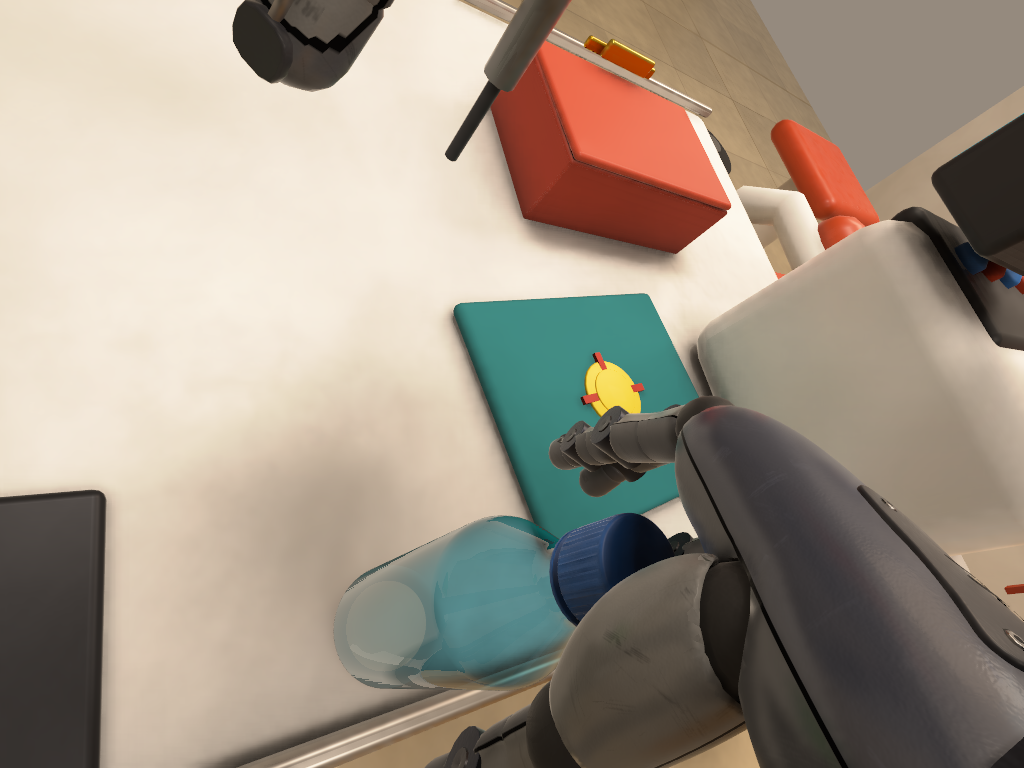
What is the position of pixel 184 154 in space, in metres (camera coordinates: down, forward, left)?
(-0.136, 0.319, 0.194)

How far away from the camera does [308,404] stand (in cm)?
29.6

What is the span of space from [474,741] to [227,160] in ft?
1.134

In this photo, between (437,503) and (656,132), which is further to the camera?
(656,132)

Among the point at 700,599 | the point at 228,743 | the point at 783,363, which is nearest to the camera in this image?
the point at 700,599

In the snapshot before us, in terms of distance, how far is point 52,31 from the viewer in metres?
0.306

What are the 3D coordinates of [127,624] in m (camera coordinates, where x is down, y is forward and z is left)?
(0.097, 0.217, 0.155)

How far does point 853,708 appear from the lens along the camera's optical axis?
6.4 cm

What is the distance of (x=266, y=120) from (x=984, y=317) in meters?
0.500

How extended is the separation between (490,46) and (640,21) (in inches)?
128.20

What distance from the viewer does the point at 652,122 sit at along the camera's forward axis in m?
0.514

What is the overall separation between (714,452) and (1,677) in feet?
0.813

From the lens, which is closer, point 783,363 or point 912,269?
point 912,269

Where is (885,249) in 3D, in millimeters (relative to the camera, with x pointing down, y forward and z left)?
(-95, 381, -264)

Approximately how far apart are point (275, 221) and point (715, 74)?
4.010 metres

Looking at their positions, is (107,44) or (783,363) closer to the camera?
(107,44)

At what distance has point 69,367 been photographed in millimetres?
243

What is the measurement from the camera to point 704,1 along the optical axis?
4.144 m

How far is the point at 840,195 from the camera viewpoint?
2.003 metres

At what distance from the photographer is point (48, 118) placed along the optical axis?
0.284 metres

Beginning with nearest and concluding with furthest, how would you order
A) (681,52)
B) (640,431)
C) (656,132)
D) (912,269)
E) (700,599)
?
(700,599) < (640,431) < (912,269) < (656,132) < (681,52)

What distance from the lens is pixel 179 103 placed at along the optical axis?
331mm

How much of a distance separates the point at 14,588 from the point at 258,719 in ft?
0.344
